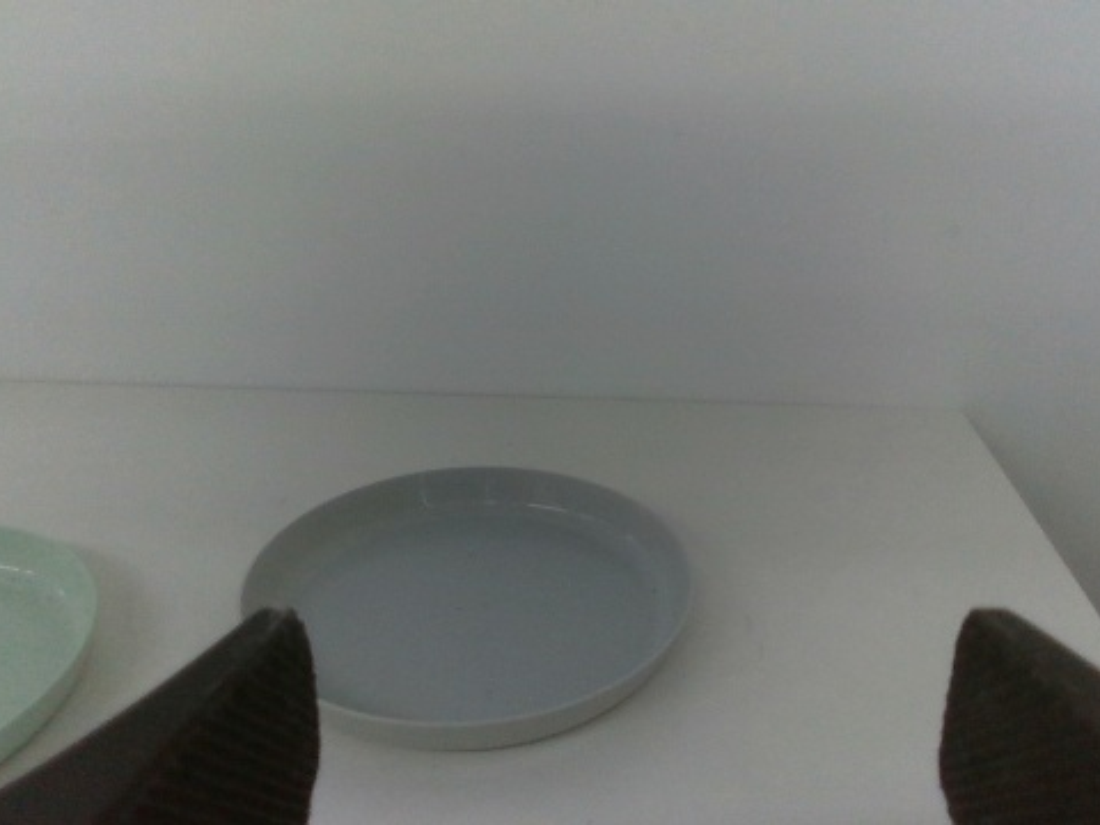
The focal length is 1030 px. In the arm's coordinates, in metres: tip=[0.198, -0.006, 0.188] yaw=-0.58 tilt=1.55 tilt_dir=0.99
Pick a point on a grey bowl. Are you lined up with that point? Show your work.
Grey bowl: at (482, 583)
Going straight down, the gripper lands: below the picture
Offset right in the picture ≈ -0.048 m
Offset up in the picture ≈ 0.303 m
Picture right, in the arm's axes = (cos(yaw), sin(yaw)) = (cos(-0.58), sin(-0.58)) = (0.836, -0.548)
Picture up, in the arm's axes = (-sin(yaw), cos(yaw)) = (0.548, 0.836)
Move = offset right · picture right + offset up · picture up = -0.048 · (0.836, -0.548) + 0.303 · (0.548, 0.836) = (0.126, 0.280) m
New position = tip + move = (0.198, -0.006) + (0.126, 0.280) = (0.324, 0.274) m
Length of the move = √(0.126² + 0.280²) = 0.307 m
Lined up (within 0.02 m)? 0.307 ≥ 0.02, so no
